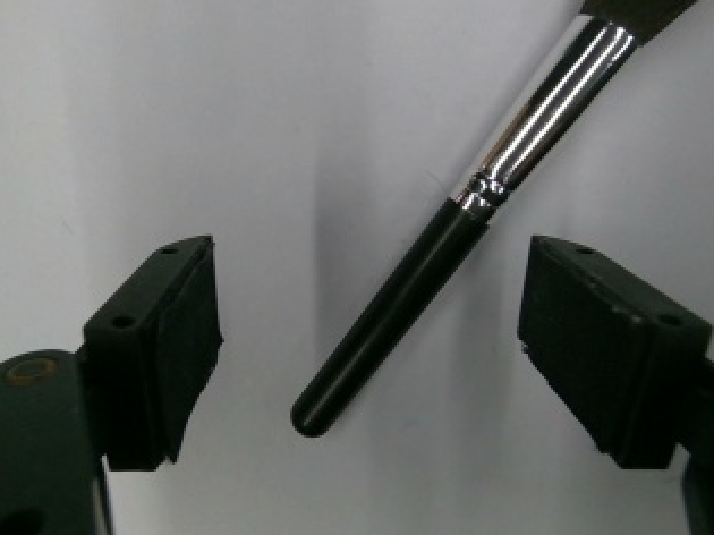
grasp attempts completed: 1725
**Question:** So is the spot at column 368, row 146 further from the camera than 7.9 cm, would you say? True or false?
**Answer:** True.

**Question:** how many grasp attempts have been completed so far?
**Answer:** 1725 grasp attempts

**Question:** does the black handle at column 391, row 325 sit further than 5 cm away from the lens
True or false?
**Answer:** True.

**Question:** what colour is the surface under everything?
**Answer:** the surface is a pale grey or off-white.

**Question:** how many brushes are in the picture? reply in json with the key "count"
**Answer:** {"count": 1}

**Question:** Estimate the distance from the camera to the spot at column 5, row 98.
**Answer:** Approximately 12.9 cm.

**Question:** Judge whether the silver ferrule at column 545, row 114 lies more than 5 cm away from the camera. True or false?
**Answer:** True.

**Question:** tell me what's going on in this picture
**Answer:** a brush with a dark handle and a shiny metal collar lies diagonally on a pale surface between two black gripper jaws.

